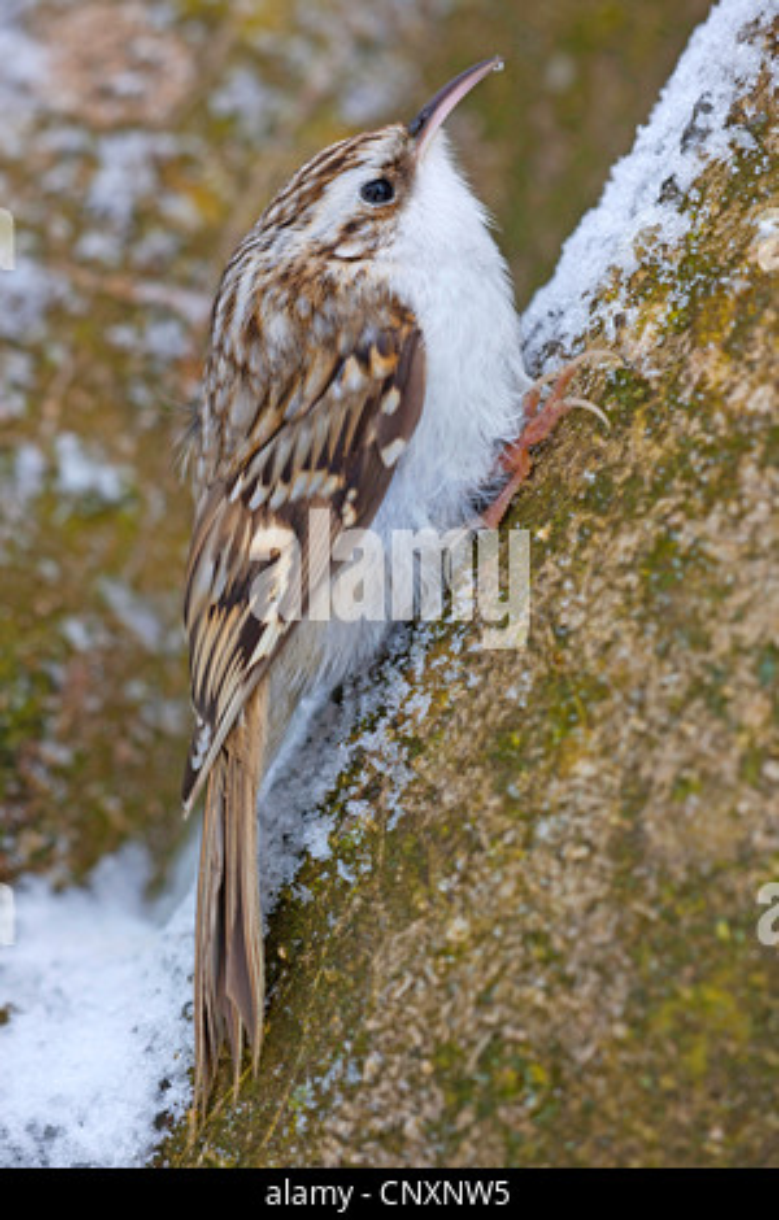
| the bird near [315, 463] range from camera | 20 cm |
| width of the bird near [315, 463] in scene | 4 cm |
| the bird near [315, 463] end-to-end length | 12 cm |
